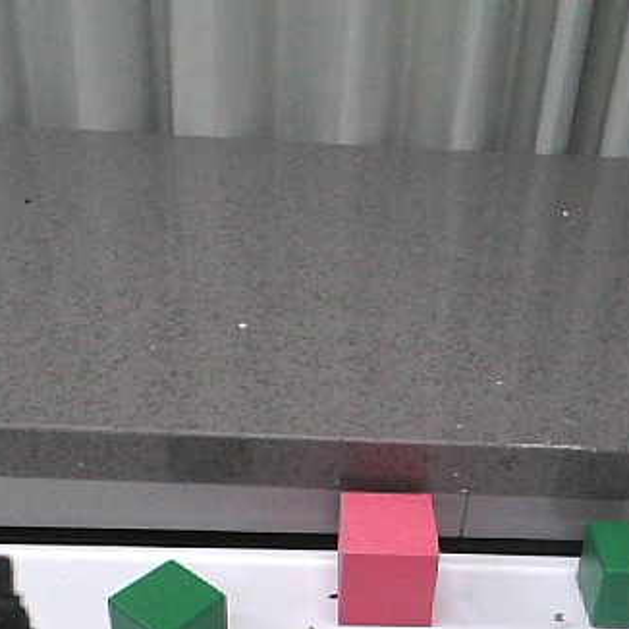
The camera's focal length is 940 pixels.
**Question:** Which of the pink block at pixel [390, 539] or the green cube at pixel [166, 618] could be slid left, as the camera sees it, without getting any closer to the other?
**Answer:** The green cube

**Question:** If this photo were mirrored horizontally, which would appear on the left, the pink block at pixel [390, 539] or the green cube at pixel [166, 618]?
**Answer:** The pink block

